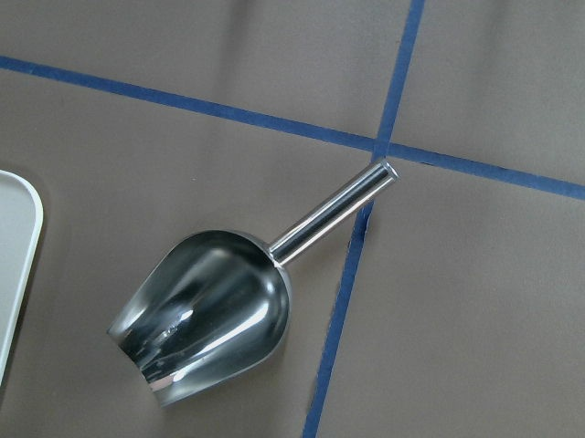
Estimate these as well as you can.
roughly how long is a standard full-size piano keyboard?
About 1.2 m
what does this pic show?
A shiny metal scoop lying on a grey-brown surface with blue lines, with part of a white object at the left edge.
Tell me the distance from the viewpoint to point column 80, row 363. Tell me briefly.
Approximately 33.2 centimetres.
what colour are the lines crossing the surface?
The lines are blue.
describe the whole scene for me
A shiny metal scoop with a tubular handle lies on a grey-brown surface crossed by blue lines. Its open end points to the lower left and its handle to the upper right. The rounded edge of a white object shows at the left side of the picture.
Judge whether point column 40, row 17 lies more than 17 centimetres away from the camera. (yes/no)
yes
Where along the depth axis is point column 203, row 344, counting from the camera? Tell me briefly.
Approximately 29.9 centimetres.
Point column 19, row 88 vs the metal scoop located at column 211, row 315, which is nearer the lens? Answer in a sentence.
Pretty sure it's the metal scoop located at column 211, row 315.
